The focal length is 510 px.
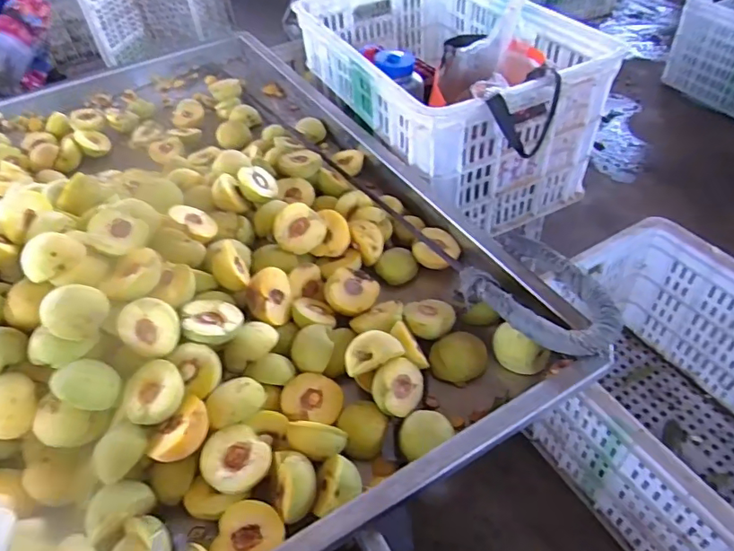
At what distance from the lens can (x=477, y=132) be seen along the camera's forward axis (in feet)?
2.412

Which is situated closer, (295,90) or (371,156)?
(371,156)

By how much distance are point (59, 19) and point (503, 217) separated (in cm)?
231.6

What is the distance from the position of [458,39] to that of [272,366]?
658 mm

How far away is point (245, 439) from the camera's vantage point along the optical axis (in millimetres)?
473

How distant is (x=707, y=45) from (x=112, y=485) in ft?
6.554

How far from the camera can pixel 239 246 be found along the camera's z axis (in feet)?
2.099

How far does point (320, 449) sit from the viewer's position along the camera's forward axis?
0.474 meters

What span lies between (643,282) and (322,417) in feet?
2.539

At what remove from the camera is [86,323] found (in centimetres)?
48.3

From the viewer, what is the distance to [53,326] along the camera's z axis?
47.5 cm

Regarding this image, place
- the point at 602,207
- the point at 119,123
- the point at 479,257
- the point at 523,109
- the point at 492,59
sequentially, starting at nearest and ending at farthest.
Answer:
the point at 479,257 < the point at 523,109 < the point at 492,59 < the point at 119,123 < the point at 602,207

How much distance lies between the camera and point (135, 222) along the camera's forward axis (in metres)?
0.567

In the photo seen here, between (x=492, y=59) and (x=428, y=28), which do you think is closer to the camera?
(x=492, y=59)

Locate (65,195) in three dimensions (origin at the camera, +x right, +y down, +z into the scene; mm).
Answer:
(-367, -98, 626)

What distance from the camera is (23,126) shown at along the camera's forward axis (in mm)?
1069

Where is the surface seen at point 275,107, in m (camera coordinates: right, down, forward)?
(-0.197, -0.360, 1.097)

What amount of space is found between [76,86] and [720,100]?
6.223 ft

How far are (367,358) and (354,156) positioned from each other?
43.7 cm

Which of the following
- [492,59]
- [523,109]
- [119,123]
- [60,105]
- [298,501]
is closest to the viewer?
[298,501]

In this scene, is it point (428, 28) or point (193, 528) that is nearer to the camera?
point (193, 528)

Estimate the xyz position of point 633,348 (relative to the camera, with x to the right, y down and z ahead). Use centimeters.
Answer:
(55.4, 15.2, 106.4)

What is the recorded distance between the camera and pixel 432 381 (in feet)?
1.852
